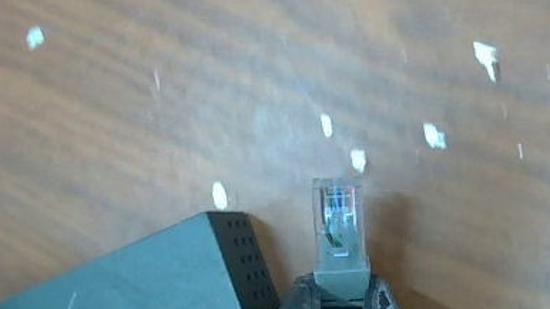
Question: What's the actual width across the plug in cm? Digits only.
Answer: 1.1

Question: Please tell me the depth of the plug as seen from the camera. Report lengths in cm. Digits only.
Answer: 12.5

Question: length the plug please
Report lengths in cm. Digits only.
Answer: 2.7

